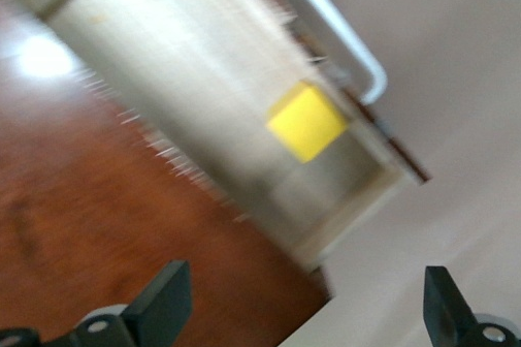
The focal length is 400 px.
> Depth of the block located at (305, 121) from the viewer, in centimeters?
35 centimeters
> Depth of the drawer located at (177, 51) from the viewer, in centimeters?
35 centimeters
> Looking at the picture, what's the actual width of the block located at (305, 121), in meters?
0.05 meters
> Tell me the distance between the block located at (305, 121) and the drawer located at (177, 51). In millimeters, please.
128 millimeters
